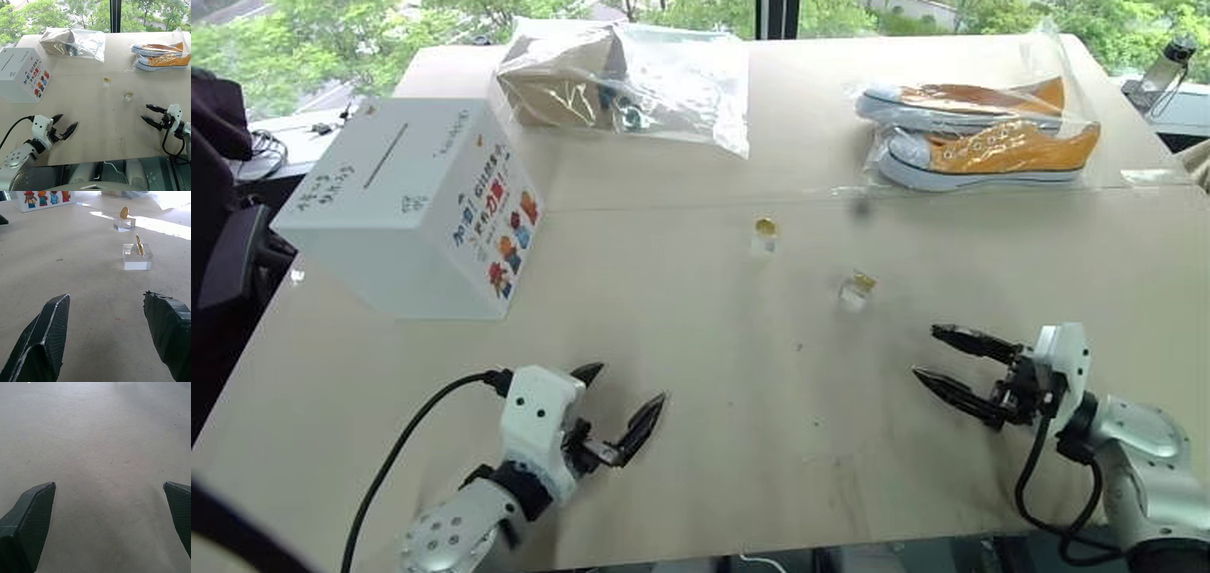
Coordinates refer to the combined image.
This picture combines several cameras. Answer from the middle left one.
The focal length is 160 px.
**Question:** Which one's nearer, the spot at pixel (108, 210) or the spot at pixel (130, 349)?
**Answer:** The spot at pixel (130, 349)

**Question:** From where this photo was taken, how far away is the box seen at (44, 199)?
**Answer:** Around 418 mm

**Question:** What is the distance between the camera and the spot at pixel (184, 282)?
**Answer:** Around 155 mm

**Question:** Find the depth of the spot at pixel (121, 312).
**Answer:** Around 129 mm

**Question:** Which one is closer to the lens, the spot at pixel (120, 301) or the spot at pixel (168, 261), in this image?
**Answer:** The spot at pixel (120, 301)

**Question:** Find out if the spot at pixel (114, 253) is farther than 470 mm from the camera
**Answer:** No

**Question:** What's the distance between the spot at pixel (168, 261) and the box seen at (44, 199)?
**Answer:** Around 381 mm

